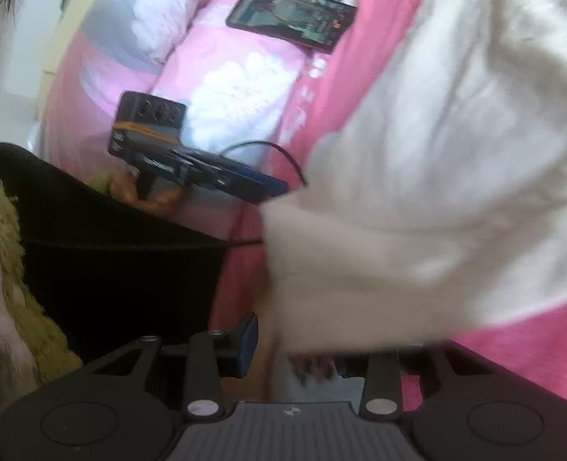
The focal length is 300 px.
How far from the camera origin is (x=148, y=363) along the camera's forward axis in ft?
0.237

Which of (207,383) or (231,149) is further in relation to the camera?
(231,149)

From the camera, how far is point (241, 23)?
1.005ft

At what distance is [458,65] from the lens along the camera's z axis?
0.123 metres

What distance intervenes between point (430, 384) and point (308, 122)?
248 millimetres

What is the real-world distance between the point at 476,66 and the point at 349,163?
0.096 meters

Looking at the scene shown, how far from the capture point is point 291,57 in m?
0.327

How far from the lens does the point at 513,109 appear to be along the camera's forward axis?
93mm

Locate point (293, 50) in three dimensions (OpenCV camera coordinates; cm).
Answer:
(1.1, -21.9, 32.4)

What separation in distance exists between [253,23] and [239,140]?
15.0 centimetres

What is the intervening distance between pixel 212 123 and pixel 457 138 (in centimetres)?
29.2

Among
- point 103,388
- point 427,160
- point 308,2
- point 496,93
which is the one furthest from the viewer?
point 308,2

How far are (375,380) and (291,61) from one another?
0.356 metres

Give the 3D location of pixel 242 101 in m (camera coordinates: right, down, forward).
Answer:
(-0.050, -0.155, 0.343)

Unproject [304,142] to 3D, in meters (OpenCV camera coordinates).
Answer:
(0.019, -0.079, 0.267)

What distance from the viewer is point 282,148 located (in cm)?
31.3

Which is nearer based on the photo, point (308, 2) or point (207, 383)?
point (207, 383)

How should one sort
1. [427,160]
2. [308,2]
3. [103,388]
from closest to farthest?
[103,388]
[427,160]
[308,2]

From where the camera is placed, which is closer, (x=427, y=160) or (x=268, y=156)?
(x=427, y=160)

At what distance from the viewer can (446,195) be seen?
120 millimetres

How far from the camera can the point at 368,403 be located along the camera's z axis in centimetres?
5.9

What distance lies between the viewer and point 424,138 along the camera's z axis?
0.452 feet

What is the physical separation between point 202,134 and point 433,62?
0.910 feet
